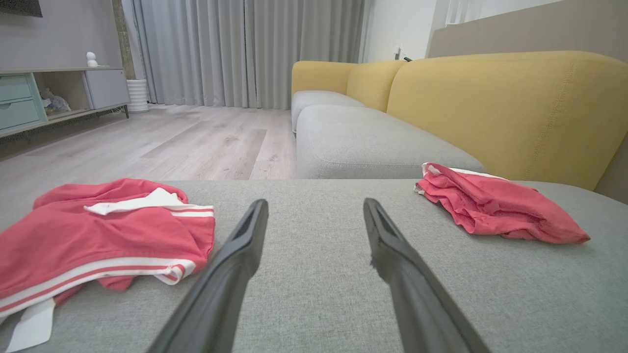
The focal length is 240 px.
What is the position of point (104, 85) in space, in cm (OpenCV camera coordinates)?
(-187.0, -91.0, 205.0)

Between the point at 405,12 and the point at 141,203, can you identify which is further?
the point at 405,12

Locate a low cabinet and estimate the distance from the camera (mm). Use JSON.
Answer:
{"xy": [49, 93], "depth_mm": 1753}

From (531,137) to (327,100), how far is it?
1445mm

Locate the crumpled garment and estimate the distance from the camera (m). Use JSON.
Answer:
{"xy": [98, 235], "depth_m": 0.203}

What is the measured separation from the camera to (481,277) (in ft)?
0.77

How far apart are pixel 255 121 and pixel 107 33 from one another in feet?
6.15

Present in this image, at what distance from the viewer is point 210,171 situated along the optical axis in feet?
4.43

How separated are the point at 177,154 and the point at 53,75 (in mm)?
1429

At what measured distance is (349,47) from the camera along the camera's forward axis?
3.31m

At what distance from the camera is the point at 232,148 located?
69.10 inches

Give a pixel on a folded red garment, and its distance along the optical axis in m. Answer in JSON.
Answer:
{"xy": [490, 203], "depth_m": 0.290}

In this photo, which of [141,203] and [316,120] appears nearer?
[141,203]

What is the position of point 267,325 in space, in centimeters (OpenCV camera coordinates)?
(-3.6, 10.7, 18.3)

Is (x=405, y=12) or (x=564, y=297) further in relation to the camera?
(x=405, y=12)

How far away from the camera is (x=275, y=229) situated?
0.29 metres

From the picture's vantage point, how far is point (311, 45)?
10.701 ft

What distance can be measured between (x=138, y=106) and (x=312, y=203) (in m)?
3.23

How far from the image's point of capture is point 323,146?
75.8cm

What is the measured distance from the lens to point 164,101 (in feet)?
10.97
